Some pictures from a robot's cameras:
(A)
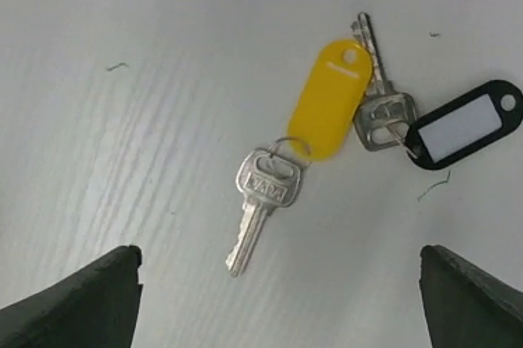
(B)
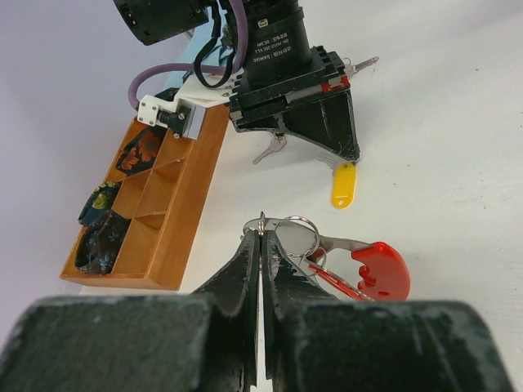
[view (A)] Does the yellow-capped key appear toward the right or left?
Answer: Right
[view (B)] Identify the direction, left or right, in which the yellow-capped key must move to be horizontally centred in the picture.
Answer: Left
